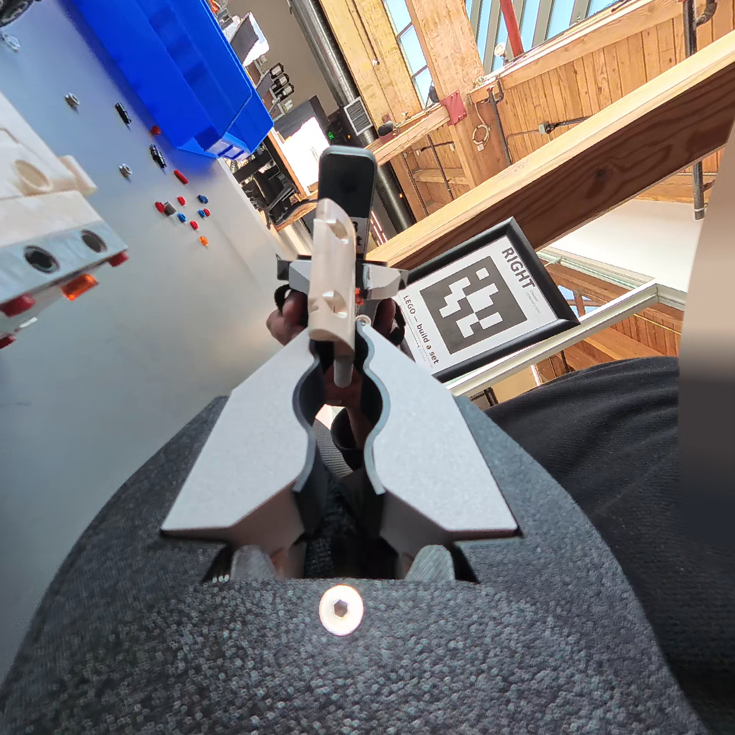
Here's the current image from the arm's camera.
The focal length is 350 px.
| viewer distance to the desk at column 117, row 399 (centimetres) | 14 |
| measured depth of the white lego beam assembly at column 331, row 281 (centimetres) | 12 |
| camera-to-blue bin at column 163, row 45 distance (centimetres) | 32 |
